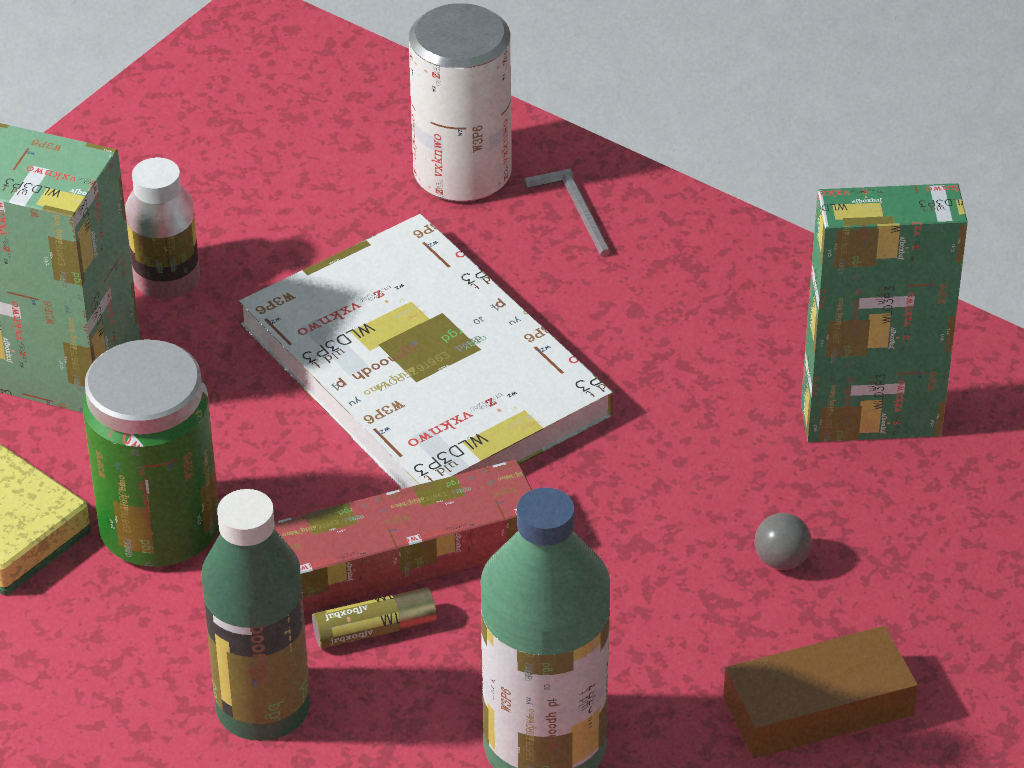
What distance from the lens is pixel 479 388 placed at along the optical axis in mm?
2030

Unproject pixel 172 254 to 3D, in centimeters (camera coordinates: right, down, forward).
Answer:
(-21.7, -8.3, 209.6)

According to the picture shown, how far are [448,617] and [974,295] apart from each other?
1.45 metres

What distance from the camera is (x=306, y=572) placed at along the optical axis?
1.90 m

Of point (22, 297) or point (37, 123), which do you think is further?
point (37, 123)

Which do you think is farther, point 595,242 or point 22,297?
point 595,242

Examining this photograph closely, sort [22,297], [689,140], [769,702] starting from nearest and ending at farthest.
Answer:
[769,702], [22,297], [689,140]

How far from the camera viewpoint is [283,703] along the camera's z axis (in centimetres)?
184.0

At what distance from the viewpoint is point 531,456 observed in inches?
79.33

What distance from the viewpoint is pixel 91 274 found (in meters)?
1.98

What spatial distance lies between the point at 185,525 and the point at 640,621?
27.3cm

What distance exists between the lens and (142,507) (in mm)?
1909

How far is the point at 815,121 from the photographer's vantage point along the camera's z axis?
3460mm

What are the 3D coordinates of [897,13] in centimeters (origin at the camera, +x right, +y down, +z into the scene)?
(42.3, -40.6, 359.1)

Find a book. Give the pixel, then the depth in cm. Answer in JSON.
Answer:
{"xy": [424, 357], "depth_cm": 205.0}

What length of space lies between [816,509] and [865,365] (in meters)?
0.09

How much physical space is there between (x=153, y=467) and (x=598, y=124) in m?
1.63

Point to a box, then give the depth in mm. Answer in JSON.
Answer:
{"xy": [404, 534], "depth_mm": 1922}

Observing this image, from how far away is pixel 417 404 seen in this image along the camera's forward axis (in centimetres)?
202.0
